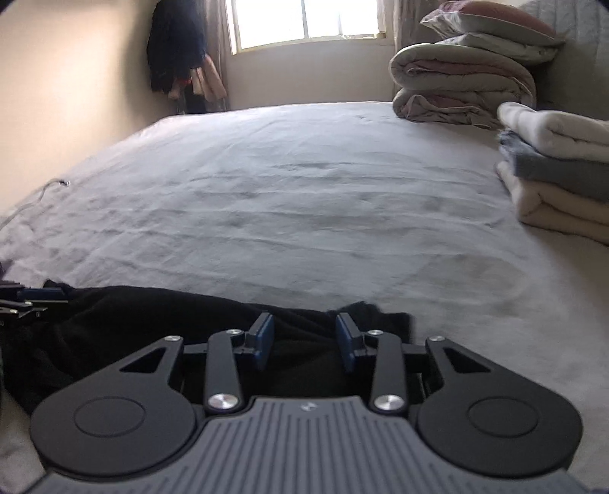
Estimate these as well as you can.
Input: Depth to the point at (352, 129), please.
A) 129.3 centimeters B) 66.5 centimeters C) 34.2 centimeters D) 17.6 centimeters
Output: B) 66.5 centimeters
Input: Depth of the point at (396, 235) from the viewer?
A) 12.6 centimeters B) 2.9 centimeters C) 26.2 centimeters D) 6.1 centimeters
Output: C) 26.2 centimeters
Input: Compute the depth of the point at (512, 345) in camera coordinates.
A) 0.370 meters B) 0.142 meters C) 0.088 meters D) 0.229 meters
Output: B) 0.142 meters
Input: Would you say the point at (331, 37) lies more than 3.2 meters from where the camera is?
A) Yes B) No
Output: B) No
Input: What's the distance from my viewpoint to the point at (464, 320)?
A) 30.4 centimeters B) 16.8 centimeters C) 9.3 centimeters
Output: B) 16.8 centimeters
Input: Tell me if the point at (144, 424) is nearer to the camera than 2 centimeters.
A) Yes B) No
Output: B) No
